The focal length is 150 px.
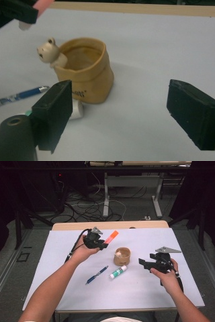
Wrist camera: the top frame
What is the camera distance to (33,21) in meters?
0.20

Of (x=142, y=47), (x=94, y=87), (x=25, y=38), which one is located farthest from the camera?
(x=25, y=38)

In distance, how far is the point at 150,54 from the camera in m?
0.27

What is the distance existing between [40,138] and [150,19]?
13.98 inches

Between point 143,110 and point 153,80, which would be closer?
point 143,110

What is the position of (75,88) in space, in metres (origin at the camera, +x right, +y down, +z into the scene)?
(-0.043, 0.011, 0.197)

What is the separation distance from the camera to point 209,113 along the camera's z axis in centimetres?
6.6

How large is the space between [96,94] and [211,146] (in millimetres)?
150

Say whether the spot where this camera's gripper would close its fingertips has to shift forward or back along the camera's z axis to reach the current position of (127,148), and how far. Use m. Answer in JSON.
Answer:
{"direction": "forward", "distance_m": 0.065}

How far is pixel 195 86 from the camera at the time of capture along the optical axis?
0.699 ft

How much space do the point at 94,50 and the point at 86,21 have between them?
22.4 centimetres

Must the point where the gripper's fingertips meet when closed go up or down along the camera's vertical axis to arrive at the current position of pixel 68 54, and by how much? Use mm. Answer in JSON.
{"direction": "up", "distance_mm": 46}

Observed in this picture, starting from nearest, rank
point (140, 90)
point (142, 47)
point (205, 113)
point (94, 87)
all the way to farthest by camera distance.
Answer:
point (205, 113) → point (94, 87) → point (140, 90) → point (142, 47)

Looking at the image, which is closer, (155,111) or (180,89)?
(180,89)

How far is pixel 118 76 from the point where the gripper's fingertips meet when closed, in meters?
0.14

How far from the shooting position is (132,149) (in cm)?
17.6

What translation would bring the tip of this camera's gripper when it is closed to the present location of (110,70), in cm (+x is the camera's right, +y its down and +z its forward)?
(-0.5, -2.1, 9.9)

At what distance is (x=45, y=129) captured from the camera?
0.07 m

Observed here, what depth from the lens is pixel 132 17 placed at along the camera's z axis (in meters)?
0.37

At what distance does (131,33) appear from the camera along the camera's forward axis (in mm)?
325

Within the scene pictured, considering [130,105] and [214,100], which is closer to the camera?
[214,100]

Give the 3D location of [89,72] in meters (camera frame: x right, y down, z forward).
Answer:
(-0.021, -0.010, 0.173)

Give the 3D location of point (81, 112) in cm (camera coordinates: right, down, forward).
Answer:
(-3.7, 4.6, 21.1)

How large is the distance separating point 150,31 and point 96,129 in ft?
0.78

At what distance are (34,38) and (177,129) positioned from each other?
0.41m

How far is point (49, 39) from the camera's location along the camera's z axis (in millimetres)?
171

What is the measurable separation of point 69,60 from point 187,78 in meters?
0.18
